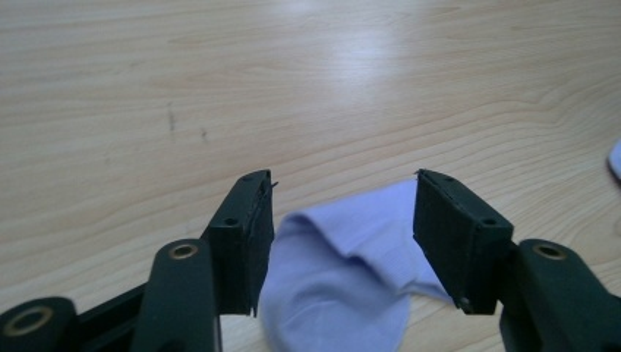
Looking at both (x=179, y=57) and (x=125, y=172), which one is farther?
(x=179, y=57)

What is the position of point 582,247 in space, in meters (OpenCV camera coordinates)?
(0.176, 0.046, 0.204)

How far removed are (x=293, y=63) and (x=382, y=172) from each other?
130 millimetres

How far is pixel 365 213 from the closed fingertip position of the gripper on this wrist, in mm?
83

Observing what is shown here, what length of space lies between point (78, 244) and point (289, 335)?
12.6cm

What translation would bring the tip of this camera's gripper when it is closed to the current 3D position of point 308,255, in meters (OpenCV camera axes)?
(-0.011, 0.036, 0.062)

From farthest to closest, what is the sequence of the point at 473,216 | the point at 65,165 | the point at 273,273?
the point at 65,165, the point at 273,273, the point at 473,216

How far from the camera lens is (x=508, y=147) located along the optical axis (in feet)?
0.819

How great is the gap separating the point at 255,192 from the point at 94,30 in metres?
0.295

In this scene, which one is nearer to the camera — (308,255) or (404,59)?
(308,255)

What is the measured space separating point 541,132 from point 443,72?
9.7 centimetres

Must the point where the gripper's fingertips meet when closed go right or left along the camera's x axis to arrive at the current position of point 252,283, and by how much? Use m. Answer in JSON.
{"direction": "left", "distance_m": 0.024}

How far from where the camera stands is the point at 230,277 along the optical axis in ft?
0.244

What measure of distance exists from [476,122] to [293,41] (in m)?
0.178

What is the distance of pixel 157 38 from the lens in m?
0.283

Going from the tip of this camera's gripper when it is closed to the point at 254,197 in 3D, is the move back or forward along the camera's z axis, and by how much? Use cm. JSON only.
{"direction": "back", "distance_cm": 2.8}

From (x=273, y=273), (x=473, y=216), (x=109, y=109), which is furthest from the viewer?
(x=109, y=109)

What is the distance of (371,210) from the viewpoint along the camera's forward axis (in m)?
0.194

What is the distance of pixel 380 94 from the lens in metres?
0.270

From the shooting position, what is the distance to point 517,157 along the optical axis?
0.244 metres

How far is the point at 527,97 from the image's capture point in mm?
288

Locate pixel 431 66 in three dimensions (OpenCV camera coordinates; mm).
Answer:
(114, -104, 300)

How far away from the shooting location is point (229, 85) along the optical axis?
0.258 meters

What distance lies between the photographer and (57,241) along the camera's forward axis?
0.572 feet

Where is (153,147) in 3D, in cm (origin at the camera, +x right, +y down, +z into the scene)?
(-10.8, -2.0, 21.6)

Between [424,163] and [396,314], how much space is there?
0.111 m

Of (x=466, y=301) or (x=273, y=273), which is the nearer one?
(x=466, y=301)
